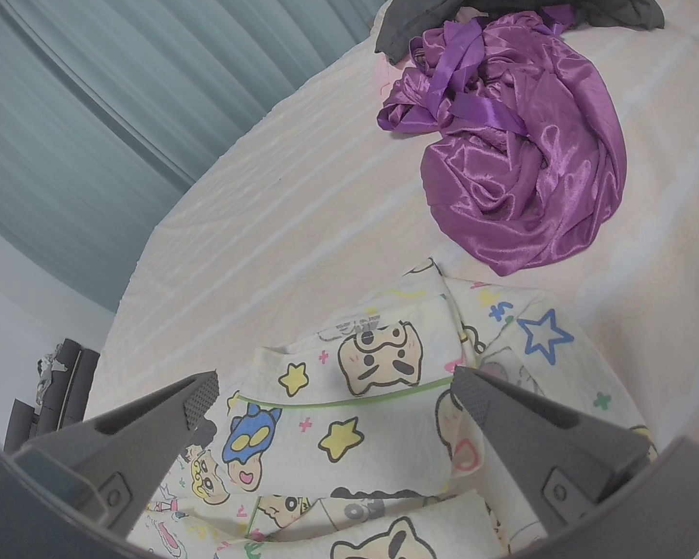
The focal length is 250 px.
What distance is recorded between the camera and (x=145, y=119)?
0.908 metres

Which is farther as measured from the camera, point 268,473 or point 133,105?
point 133,105

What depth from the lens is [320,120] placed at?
0.442m

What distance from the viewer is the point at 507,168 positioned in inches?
5.38

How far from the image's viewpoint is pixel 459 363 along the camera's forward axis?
0.372 ft

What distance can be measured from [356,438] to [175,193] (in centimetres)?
165.6

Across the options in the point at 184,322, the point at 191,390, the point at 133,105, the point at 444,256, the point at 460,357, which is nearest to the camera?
the point at 191,390

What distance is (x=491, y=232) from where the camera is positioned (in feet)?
0.406

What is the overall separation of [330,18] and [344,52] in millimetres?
197

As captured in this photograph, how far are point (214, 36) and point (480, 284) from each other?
4.897ft

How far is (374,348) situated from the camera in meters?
0.141

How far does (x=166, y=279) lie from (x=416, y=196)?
552 millimetres

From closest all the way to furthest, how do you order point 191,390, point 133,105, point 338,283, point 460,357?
point 191,390, point 460,357, point 338,283, point 133,105

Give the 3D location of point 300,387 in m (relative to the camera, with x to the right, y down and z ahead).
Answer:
(-0.029, 0.067, 0.148)

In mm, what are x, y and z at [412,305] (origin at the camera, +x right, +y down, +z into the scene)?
(35, 15, 140)

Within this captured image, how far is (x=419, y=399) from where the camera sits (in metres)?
0.118

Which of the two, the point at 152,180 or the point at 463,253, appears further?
the point at 152,180

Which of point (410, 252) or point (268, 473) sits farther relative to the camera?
point (410, 252)

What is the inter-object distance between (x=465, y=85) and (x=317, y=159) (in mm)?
227

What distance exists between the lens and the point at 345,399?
136 millimetres

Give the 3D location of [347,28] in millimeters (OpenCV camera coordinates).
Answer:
(18, -1293, 920)

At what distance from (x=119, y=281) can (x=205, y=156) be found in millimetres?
1360

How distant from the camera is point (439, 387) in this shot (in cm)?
11.5
